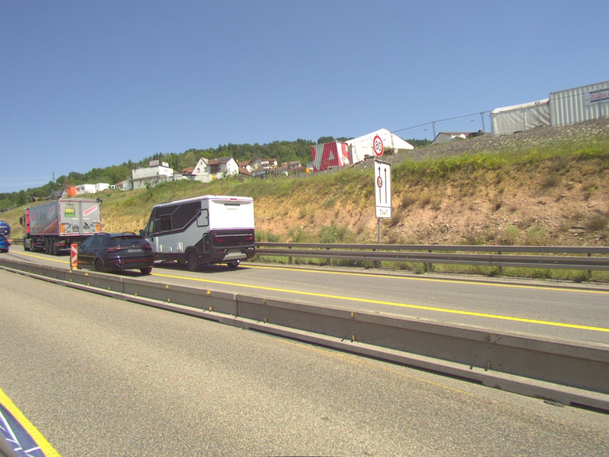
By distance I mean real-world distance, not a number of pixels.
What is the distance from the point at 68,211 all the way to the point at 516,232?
998 inches

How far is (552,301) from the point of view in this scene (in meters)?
7.36

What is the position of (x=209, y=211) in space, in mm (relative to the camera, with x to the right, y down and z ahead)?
(-3295, -564, 13111)

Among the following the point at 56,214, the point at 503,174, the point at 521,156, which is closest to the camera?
the point at 503,174

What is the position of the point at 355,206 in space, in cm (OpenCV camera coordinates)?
(289, -120, 2163)

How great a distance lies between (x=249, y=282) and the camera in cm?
1115

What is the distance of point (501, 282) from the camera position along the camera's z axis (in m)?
9.68

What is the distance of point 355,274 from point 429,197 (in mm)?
8216

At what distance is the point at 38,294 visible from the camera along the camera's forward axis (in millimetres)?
9657

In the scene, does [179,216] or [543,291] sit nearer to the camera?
[543,291]

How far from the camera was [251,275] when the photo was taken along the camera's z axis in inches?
497

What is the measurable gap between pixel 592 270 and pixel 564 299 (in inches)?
92.5

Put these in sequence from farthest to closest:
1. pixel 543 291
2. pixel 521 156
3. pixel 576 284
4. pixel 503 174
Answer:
pixel 521 156 > pixel 503 174 > pixel 576 284 > pixel 543 291

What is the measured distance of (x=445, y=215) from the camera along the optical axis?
17.4 metres

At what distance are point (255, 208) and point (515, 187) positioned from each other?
11.4 m

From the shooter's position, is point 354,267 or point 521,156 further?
point 521,156

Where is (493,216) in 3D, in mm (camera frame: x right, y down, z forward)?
(7920, -465, 15908)

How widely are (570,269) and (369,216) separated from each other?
10747mm

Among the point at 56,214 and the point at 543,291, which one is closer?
the point at 543,291

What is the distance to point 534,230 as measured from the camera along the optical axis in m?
13.4

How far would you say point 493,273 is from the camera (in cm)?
1074

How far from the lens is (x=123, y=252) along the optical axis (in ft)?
37.9

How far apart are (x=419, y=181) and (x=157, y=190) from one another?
41925 mm
